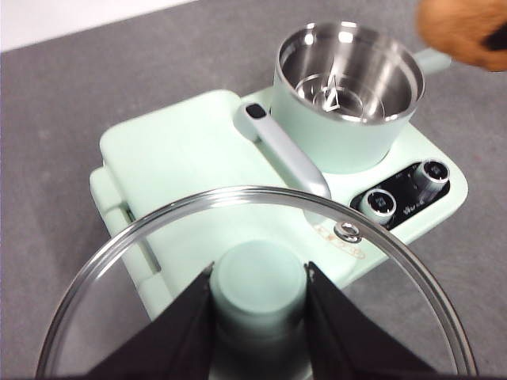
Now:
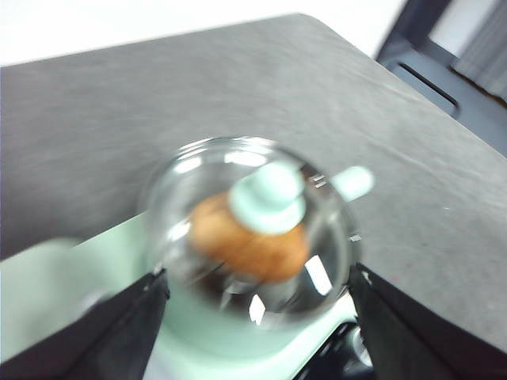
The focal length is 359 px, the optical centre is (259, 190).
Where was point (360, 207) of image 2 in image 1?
[452, 103]
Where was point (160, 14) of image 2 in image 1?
out of view
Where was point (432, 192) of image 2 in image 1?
out of view
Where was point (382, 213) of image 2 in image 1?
[474, 109]
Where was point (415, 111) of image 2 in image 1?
out of view
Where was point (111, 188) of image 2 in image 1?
[249, 83]
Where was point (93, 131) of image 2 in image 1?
[236, 47]
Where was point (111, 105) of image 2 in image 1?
[247, 29]
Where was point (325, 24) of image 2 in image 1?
out of view
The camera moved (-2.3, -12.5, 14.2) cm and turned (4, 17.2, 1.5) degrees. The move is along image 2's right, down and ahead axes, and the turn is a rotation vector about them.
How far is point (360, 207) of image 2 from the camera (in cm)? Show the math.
Match in image 1: (452, 103)
Lens distortion: small
Without the rotation = (452, 103) rotated by (-4, -17.2, -1.5) degrees = (326, 134)
Parallax in y = 134 - 207 = -73 px
Pixels from centre = 134 - 190 = -56 px
Depth = (focal length × move down - pixels from centre × move ahead) / parallax = (359 × (-12.5) - (-56) × 14.2) / (-73) = (-4487.5 - (-795.2)) / (-73) = -3692.3 / (-73) = 50.6 cm
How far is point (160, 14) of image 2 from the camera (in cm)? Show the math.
Match in image 1: out of view, so can't triangulate
Depth by eye ≈ 59.3 cm
